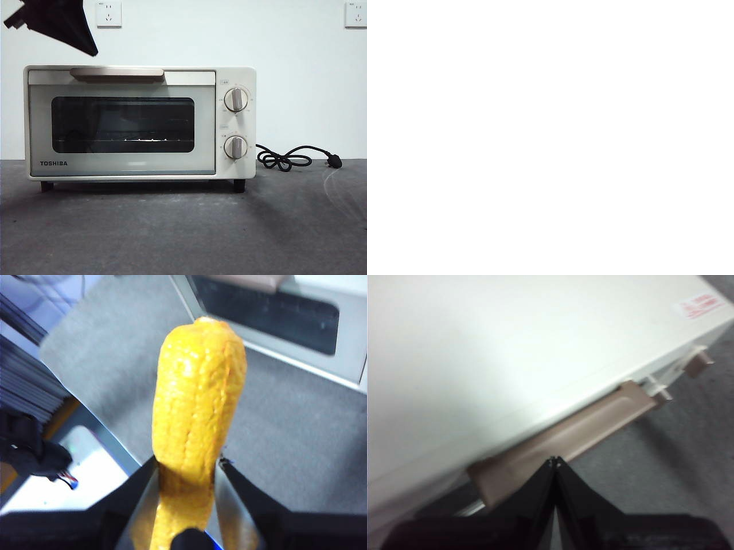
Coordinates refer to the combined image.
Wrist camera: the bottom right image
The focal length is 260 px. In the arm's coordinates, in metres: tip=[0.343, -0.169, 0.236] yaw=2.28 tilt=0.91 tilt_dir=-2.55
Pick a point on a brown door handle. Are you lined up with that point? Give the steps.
Brown door handle: at (567, 439)
Spot straight below the gripper: (551, 486)
Gap right in the image ≈ 0.011 m
Gap up in the image ≈ 0.033 m
Image right, in the arm's axes = (cos(yaw), sin(yaw)) = (cos(2.28), sin(2.28)) = (-0.651, 0.759)
Image up, in the arm's axes = (-sin(yaw), cos(yaw)) = (-0.759, -0.651)
Move = gap right * image right + gap up * image up = 0.011 * (-0.651, 0.759) + 0.033 * (-0.759, -0.651) = (-0.032, -0.013) m
Target = tip + move = (0.343, -0.169) + (-0.032, -0.013) = (0.311, -0.182) m
Distance to move = sqrt((-0.032)^2 + (-0.013)^2) = 0.035 m
Lined up (within 0.02 m)? 0.035 >= 0.02, so no
